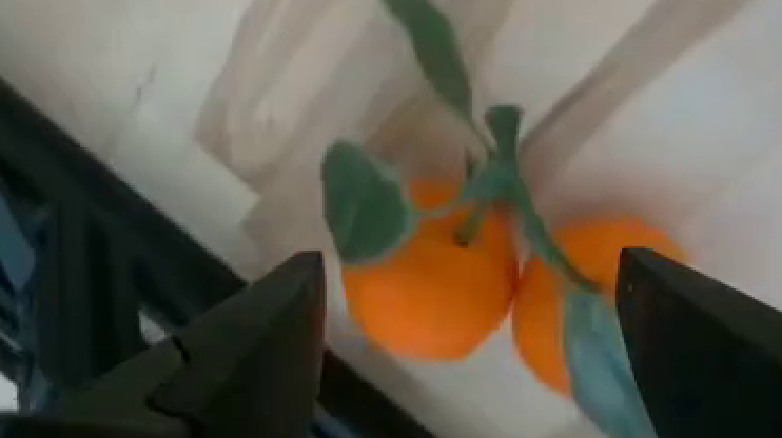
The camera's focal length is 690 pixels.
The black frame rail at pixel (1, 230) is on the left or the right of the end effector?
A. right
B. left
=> B
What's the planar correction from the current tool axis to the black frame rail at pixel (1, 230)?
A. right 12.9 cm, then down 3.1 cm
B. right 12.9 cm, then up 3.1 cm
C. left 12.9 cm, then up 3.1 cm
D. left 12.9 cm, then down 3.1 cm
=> D
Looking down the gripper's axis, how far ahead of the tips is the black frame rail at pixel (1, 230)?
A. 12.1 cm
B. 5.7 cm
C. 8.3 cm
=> C
